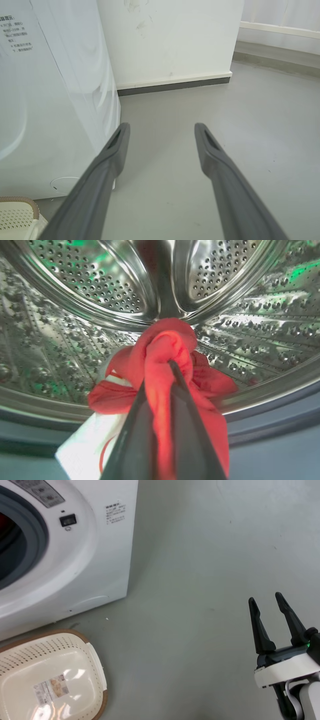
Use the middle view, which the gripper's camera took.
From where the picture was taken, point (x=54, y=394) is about 18 cm away.
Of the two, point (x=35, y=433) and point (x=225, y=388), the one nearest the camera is point (x=35, y=433).
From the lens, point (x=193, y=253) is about 33 cm away.
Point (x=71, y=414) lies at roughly 17 cm from the camera.
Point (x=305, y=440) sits 12 cm from the camera.
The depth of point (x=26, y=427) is 14 cm.
